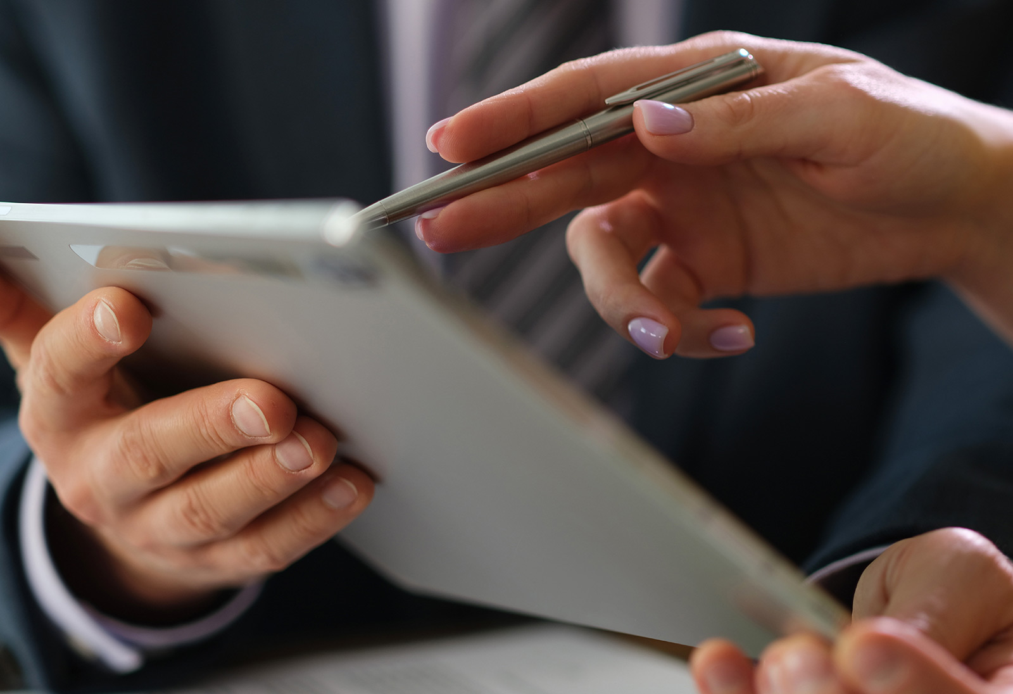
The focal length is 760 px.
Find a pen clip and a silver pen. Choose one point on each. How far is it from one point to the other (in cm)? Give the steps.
Pen clip: pixel (680, 77), depth ≈ 23.3 cm
Silver pen: pixel (562, 140), depth ≈ 22.9 cm
Difference in the image plane ≈ 4.2 cm
Depth difference = 23.3 − 22.9 = 0.4 cm
Distance = √(difference in the image plane² + depth difference²) = √(4.2² + 0.4²) = 4.2 cm
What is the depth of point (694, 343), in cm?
26.6
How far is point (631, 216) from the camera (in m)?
0.284
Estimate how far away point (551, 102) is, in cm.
23.8
